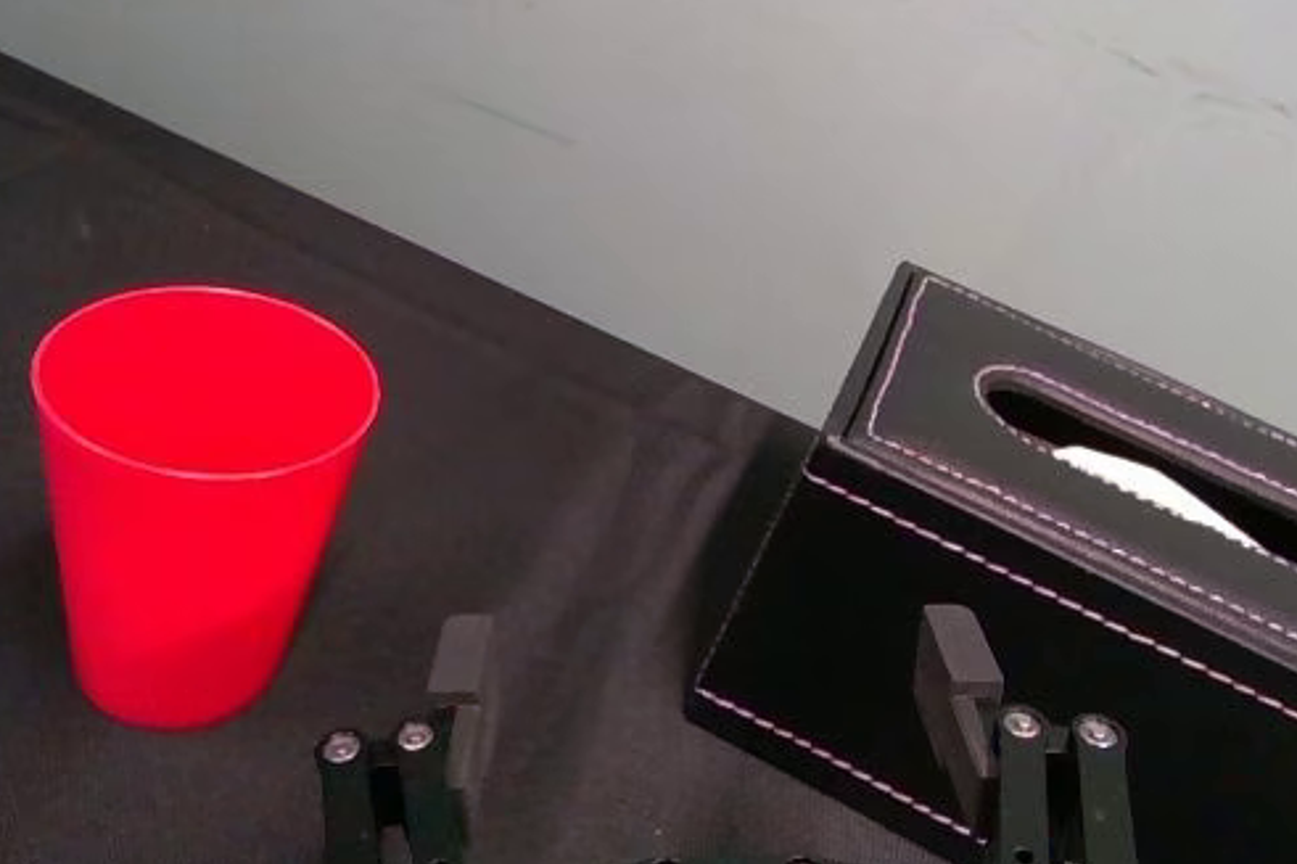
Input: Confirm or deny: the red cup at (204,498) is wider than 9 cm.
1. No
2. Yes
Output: 1
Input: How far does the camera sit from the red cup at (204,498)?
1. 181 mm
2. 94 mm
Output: 1
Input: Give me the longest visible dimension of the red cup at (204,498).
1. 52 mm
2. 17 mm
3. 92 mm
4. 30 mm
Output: 3
